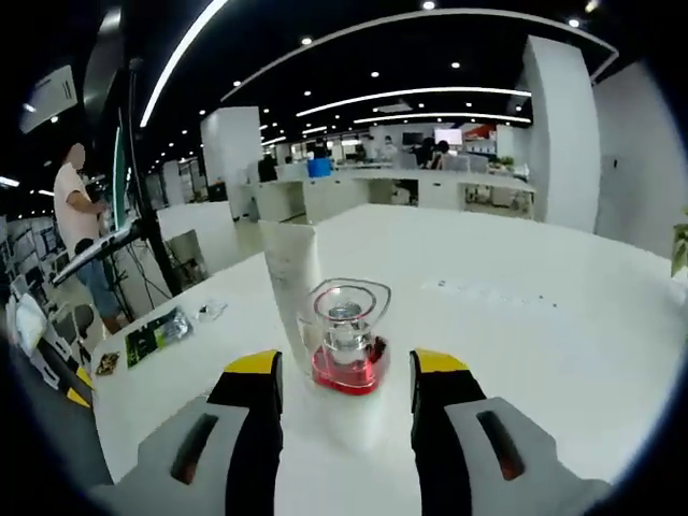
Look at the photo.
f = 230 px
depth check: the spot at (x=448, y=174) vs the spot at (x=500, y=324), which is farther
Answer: I think the spot at (x=448, y=174).
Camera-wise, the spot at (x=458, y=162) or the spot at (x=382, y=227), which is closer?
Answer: The spot at (x=382, y=227) is closer.
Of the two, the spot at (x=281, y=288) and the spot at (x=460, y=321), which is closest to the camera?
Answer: That's the spot at (x=281, y=288).
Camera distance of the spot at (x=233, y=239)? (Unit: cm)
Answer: 195 cm.
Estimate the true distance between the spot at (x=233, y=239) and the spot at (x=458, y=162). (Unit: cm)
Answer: Roughly 307 cm.
